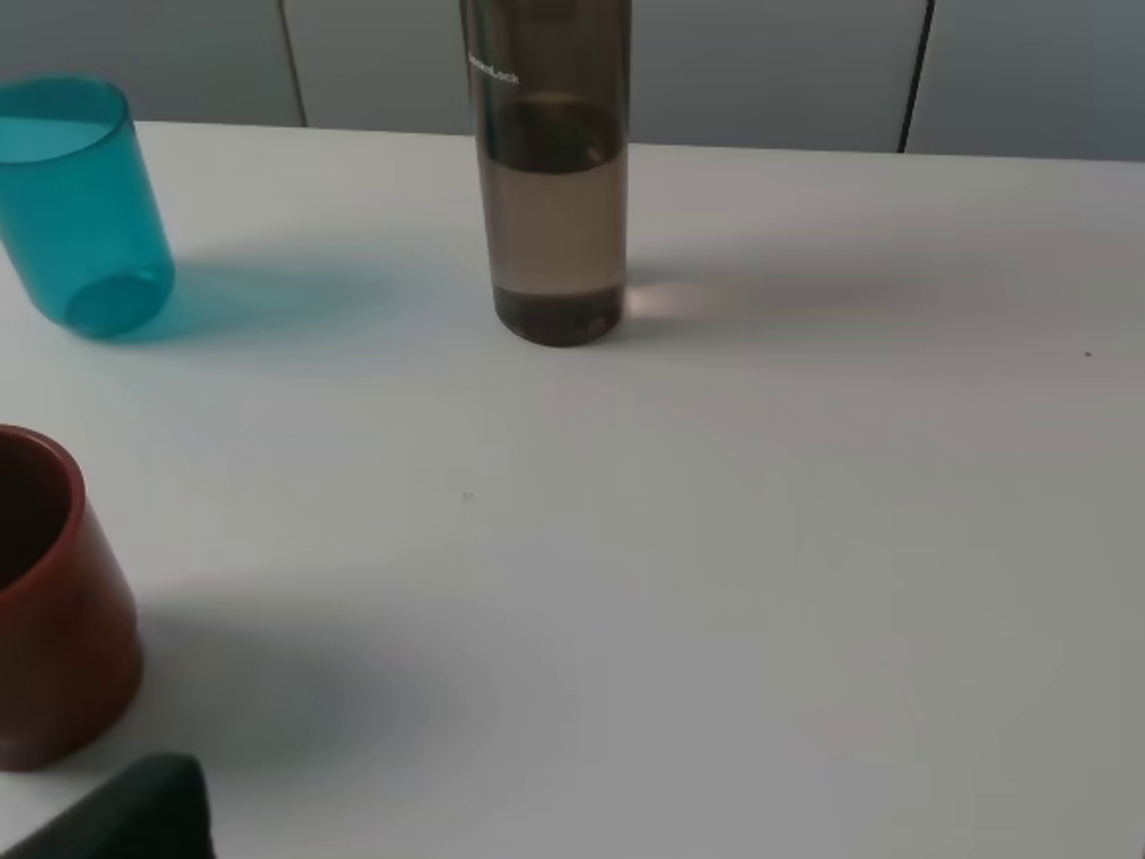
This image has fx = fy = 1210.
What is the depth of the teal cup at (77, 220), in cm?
49.6
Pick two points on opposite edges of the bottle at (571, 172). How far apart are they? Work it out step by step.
Actual size ≈ 5.9 cm
Opposite edges: (480, 172), (625, 172)
Size in pixels = 625 - 480 = 145 px
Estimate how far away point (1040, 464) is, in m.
0.51
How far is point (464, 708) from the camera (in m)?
0.41
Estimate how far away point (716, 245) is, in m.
0.60
